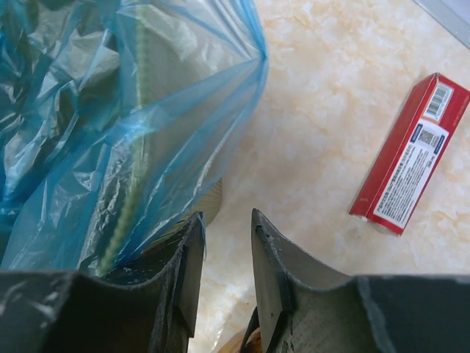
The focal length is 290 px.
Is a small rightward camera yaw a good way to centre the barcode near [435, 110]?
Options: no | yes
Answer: yes
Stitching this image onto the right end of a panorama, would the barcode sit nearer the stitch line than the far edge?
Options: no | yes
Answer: no
